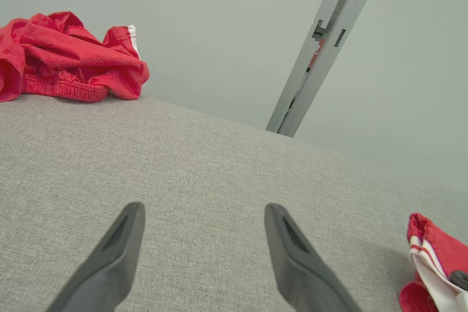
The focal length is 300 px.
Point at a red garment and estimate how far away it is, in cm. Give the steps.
Location: (38, 56)
Edge pixels: (7, 25), (12, 99)
Apparent size = √((12 - 7)² + (99 - 25)²) = 74 px
True size ≈ 7.8 cm
Distance = focal length × true size / apparent size = 300 × 7.8 / 74 = 31.6 cm
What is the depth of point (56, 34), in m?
0.323
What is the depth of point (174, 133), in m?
0.339
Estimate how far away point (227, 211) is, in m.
0.258
